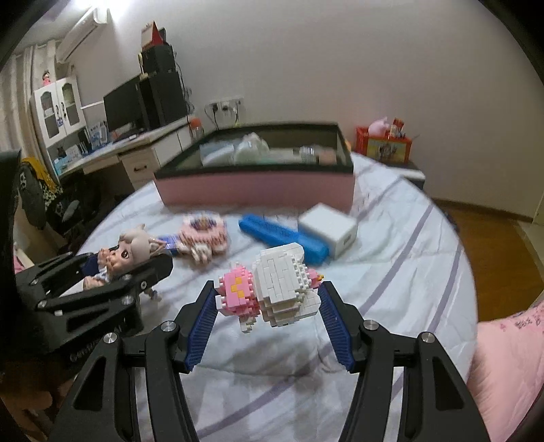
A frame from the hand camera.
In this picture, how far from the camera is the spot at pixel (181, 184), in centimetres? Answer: The camera is 27.0 centimetres from the spot at pixel (181, 184).
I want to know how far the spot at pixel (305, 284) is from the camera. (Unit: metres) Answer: The camera is 0.099 metres from the spot at pixel (305, 284).
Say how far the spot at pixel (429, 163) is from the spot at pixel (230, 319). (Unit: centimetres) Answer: Close to 165.8 centimetres.
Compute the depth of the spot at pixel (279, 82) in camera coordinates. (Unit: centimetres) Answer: 105.1 centimetres from the camera.
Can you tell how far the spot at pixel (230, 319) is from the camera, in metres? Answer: I'd say 0.150 metres.
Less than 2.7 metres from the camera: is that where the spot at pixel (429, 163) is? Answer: Yes
